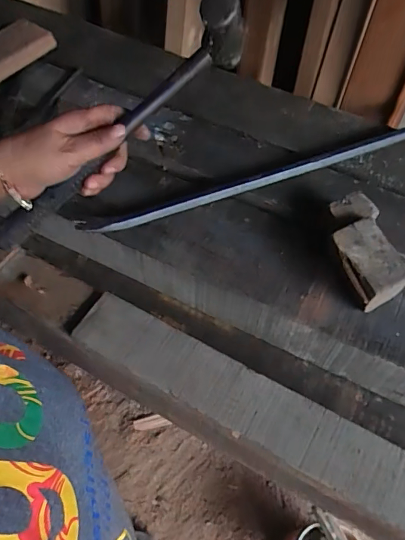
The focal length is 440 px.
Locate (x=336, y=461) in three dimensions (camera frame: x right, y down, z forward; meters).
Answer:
(0.139, 0.199, 0.451)

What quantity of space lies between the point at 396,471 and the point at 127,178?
0.499 meters

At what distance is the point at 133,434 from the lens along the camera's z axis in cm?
125.9

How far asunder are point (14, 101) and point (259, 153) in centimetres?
39.2

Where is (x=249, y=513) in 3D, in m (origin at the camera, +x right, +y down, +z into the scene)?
(0.128, 0.659, 1.148)

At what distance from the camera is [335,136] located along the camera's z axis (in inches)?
27.11

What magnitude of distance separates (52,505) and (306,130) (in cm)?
62.4

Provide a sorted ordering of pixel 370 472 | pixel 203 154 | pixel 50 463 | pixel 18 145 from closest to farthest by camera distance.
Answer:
pixel 50 463 → pixel 18 145 → pixel 370 472 → pixel 203 154

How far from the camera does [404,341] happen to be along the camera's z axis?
0.510 metres

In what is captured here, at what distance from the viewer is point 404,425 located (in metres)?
0.533

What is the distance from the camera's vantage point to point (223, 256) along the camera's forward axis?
1.879ft

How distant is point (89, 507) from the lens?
0.899ft

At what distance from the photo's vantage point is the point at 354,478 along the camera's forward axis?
0.442 m

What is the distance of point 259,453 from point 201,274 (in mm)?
224

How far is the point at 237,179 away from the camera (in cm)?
61.8

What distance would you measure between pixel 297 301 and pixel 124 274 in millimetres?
246

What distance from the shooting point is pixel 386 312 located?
53.3cm

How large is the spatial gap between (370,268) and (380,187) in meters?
0.182

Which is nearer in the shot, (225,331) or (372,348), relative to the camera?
(372,348)

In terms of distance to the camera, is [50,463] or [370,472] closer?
[50,463]

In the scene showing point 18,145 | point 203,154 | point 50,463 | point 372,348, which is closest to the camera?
point 50,463

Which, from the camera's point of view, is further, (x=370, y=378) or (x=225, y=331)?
(x=225, y=331)

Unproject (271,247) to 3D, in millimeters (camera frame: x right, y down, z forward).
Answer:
(88, -27, 583)
